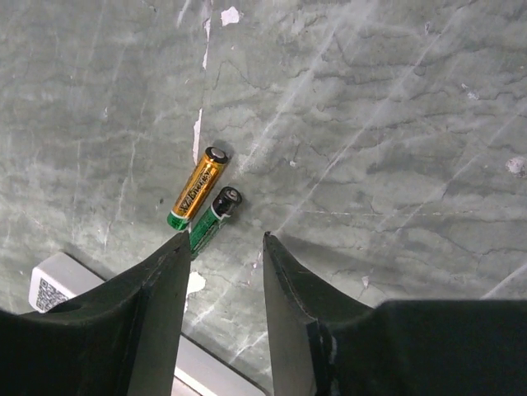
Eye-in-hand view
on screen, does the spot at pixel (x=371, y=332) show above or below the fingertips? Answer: below
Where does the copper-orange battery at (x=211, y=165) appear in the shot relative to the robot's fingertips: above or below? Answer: above
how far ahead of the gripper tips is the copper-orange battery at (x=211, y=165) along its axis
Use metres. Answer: approximately 0.024 m
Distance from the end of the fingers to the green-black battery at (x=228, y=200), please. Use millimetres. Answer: approximately 18 mm
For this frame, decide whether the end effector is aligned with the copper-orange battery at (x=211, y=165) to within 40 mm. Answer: yes
